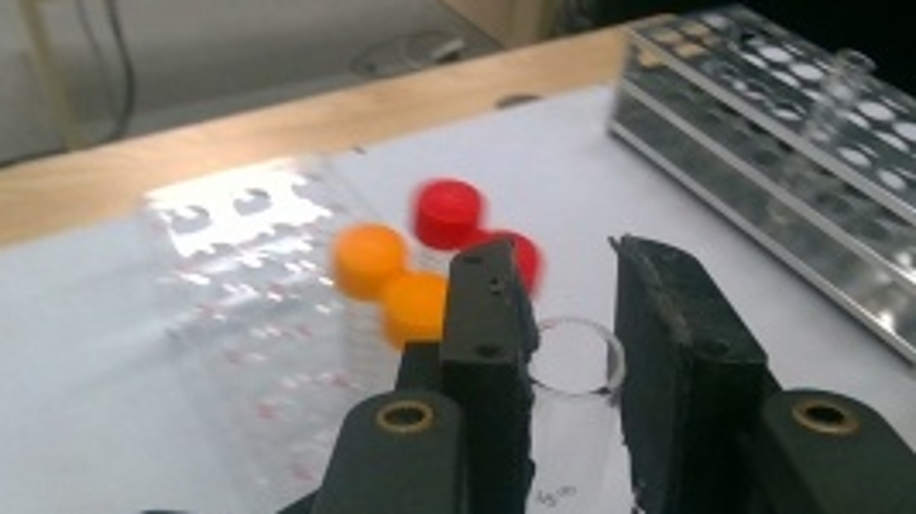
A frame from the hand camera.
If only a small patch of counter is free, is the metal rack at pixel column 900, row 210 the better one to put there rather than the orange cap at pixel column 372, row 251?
No
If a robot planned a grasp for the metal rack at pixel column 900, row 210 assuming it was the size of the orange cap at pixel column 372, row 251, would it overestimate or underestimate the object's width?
Underestimate
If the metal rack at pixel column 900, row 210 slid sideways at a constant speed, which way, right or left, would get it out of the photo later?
Left
